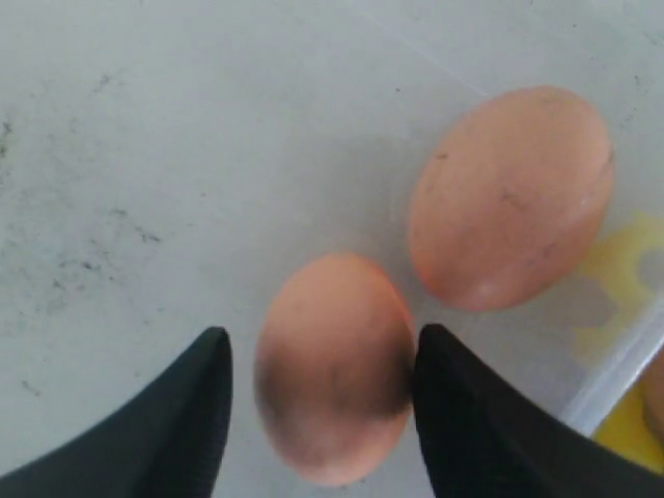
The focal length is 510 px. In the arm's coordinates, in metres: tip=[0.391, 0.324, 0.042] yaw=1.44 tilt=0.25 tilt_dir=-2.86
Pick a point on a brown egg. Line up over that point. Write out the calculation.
Brown egg: at (335, 353)
Spot straight below the gripper: (328, 363)
Gap right in the picture ≈ 0.002 m
Gap up in the picture ≈ 0.005 m
Picture right, in the arm's axes = (cos(yaw), sin(yaw)) = (cos(1.44), sin(1.44)) = (0.130, 0.991)
Picture up, in the arm's axes = (-sin(yaw), cos(yaw)) = (-0.991, 0.130)
Move = gap right * picture right + gap up * picture up = 0.002 * (0.130, 0.991) + 0.005 * (-0.991, 0.130) = (-0.005, 0.003) m
Target = tip + move = (0.391, 0.324) + (-0.005, 0.003) = (0.386, 0.327) m
Length of the move = sqrt((-0.005)^2 + 0.003^2) = 0.006 m
Lined up to begin with (within 0.02 m)? 0.006 < 0.02, so yes
